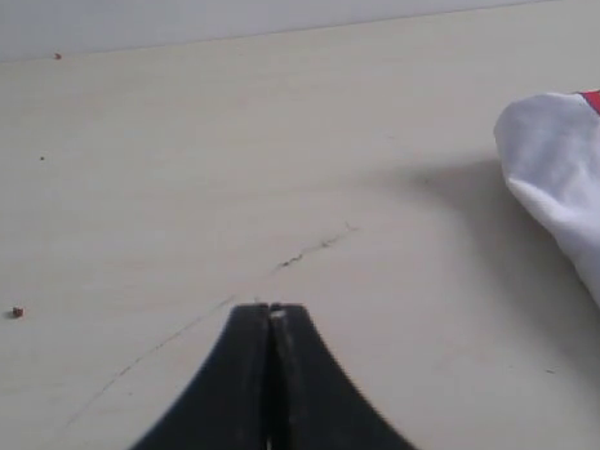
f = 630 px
Query: How big is the depth gap between the surface at (137, 197) and the surface at (312, 255)?
Result: About 6.1 cm
Query: For this image, determine the depth of the surface at (554, 192).
Result: About 38.1 cm
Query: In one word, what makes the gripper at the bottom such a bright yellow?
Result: Nothing; it's black.
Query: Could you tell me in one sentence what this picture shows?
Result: A dark gripper points over a pale, mostly bare surface with a few specks and a thin dark line, while a white object with a bit of red is partly visible at the right edge.
Query: Which one is less deep in the scene, the surface at (41, 353) or the surface at (301, 120)?
Result: The surface at (41, 353)
Query: Where along the depth axis is the point at (307, 250), counting from the camera?
Result: About 38.6 cm
